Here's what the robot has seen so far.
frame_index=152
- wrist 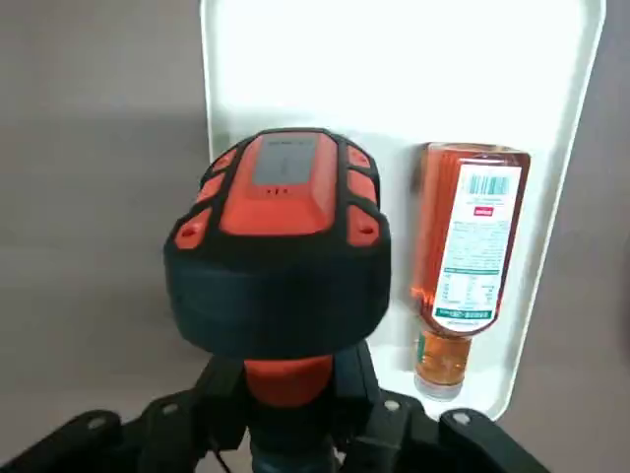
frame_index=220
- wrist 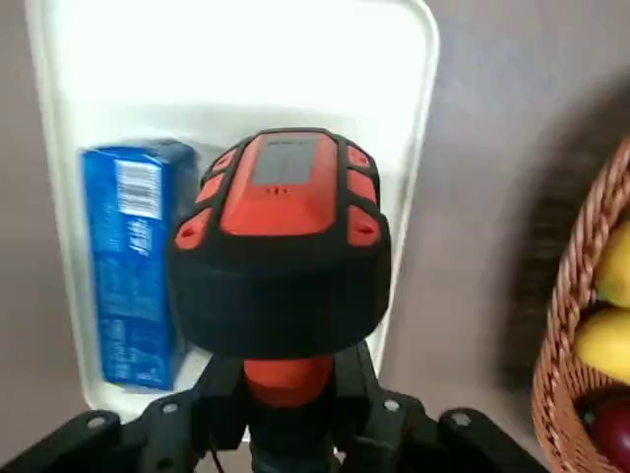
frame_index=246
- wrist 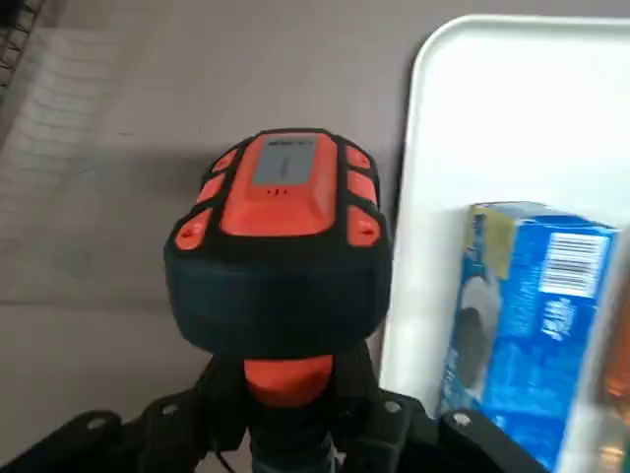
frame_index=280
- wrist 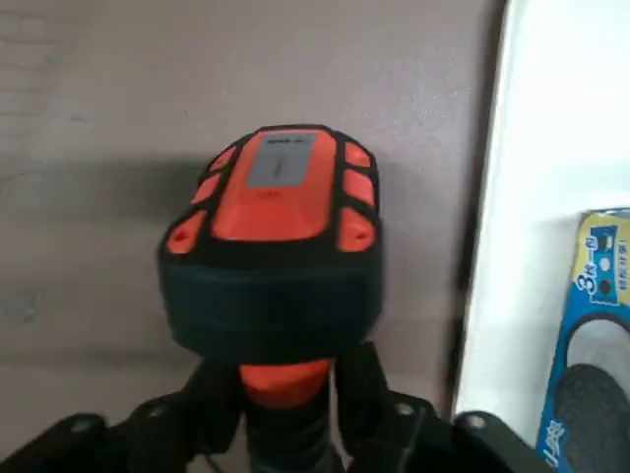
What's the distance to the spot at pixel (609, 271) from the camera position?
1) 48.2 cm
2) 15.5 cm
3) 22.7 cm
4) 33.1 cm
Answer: 2
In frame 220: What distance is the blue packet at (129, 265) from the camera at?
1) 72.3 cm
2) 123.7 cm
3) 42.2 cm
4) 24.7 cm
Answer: 4
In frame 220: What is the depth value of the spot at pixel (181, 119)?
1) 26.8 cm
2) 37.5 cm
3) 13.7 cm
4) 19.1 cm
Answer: 1
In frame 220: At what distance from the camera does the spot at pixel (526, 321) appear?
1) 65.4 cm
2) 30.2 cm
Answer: 2
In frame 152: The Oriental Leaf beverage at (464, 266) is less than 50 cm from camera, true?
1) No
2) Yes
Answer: 2
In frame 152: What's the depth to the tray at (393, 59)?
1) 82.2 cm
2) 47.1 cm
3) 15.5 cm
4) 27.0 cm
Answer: 4
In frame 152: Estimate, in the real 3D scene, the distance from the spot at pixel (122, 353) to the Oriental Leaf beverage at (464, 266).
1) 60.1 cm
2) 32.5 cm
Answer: 2
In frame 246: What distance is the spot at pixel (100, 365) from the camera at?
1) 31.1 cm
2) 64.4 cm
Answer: 1
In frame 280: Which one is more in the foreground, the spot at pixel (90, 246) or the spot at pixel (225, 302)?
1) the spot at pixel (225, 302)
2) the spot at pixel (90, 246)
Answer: 1
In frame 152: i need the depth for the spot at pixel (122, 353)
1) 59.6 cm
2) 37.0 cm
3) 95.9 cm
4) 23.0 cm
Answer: 2
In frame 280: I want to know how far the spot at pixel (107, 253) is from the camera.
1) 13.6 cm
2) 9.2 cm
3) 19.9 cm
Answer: 3
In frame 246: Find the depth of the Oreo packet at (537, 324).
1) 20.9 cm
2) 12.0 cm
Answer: 1
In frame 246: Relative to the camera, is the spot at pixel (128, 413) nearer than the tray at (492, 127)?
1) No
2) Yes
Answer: 1
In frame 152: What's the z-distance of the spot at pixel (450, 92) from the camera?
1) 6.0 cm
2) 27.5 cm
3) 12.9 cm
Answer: 2
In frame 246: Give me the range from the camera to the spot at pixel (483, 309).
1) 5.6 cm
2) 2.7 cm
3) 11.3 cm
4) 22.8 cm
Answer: 4
